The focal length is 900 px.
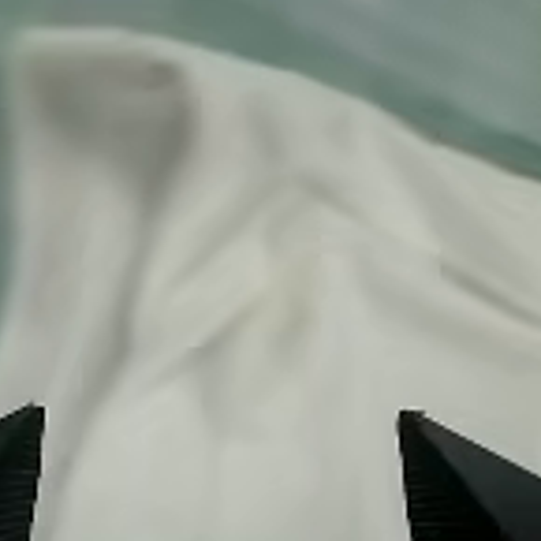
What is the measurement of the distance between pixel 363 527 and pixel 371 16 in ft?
0.664

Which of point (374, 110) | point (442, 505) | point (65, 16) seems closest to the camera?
point (442, 505)

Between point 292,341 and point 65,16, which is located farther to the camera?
point 292,341

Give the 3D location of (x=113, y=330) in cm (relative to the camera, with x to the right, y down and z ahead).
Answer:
(-4.8, 1.8, 27.1)

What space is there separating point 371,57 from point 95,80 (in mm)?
100

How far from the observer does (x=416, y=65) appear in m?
0.313

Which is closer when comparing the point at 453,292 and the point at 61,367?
the point at 61,367

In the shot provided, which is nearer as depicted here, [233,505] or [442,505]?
[442,505]

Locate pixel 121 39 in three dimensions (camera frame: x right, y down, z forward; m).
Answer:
(-0.041, -0.063, 0.245)

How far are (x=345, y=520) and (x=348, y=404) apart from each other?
0.052 metres

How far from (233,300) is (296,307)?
28mm

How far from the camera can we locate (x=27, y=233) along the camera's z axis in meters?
0.244

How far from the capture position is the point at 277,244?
300mm

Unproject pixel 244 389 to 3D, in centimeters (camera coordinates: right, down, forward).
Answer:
(-0.9, 4.1, 31.0)

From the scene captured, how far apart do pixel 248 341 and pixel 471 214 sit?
11.1 cm

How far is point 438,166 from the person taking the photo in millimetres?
337

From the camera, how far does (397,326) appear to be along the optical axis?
348 mm

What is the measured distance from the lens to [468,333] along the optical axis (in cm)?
37.5

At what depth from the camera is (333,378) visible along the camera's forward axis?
0.334 metres

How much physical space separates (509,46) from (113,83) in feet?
0.536

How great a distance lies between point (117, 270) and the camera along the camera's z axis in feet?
0.872

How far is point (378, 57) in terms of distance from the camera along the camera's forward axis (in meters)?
0.302

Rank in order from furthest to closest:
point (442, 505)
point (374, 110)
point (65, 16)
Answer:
point (374, 110) > point (65, 16) > point (442, 505)
